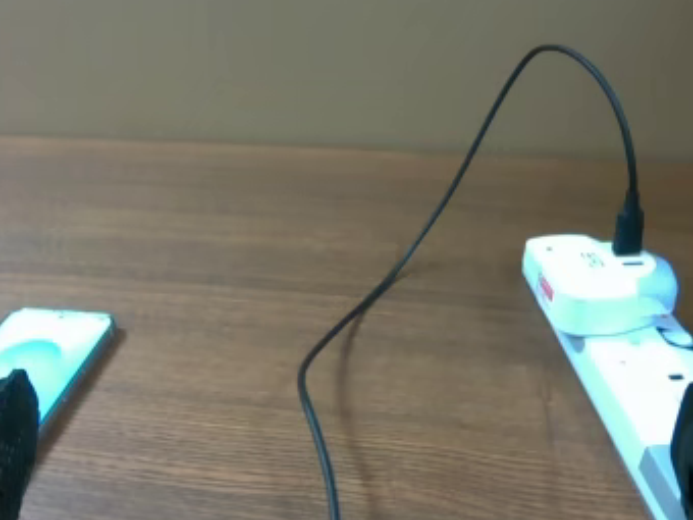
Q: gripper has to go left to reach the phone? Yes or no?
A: yes
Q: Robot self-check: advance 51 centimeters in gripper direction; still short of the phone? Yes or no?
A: no
